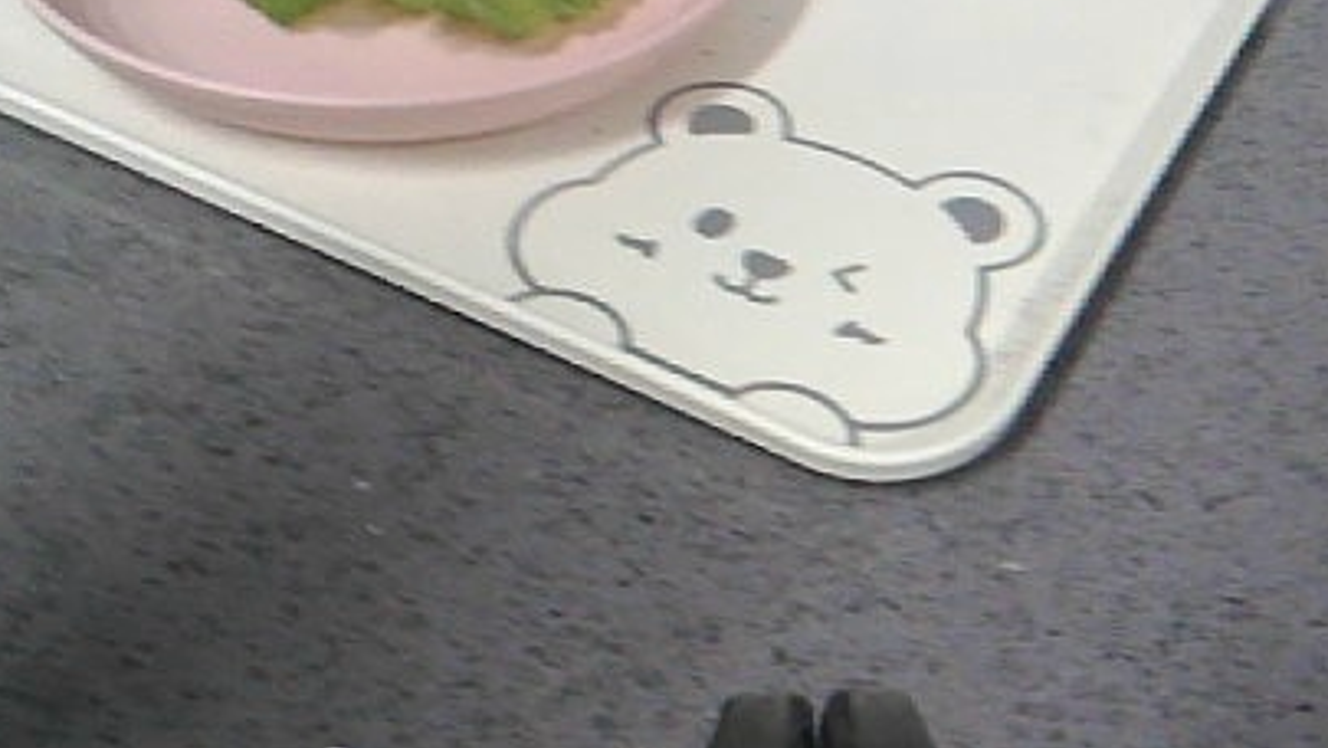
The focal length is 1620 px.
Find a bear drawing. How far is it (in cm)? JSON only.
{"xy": [752, 260], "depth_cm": 38.0}
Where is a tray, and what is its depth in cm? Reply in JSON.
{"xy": [834, 231], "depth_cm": 39.0}
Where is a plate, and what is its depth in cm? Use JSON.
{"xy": [352, 73], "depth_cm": 40.5}
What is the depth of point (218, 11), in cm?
41.7
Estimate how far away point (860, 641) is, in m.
0.309
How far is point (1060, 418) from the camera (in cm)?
35.2
